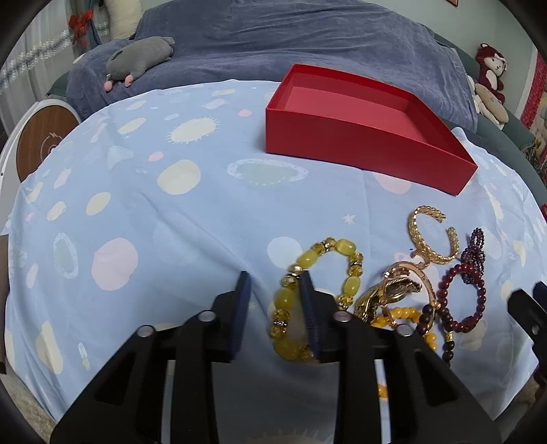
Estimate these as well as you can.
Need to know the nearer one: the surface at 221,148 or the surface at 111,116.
The surface at 221,148 sits closer.
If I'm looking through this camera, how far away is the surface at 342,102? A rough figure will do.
308 mm or so.
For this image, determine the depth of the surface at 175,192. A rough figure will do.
171 mm from the camera.
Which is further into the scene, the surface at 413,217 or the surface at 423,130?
That would be the surface at 423,130.
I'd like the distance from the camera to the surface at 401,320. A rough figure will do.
Depth: 109 mm.
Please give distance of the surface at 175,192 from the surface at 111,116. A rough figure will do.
The distance is about 349 mm.
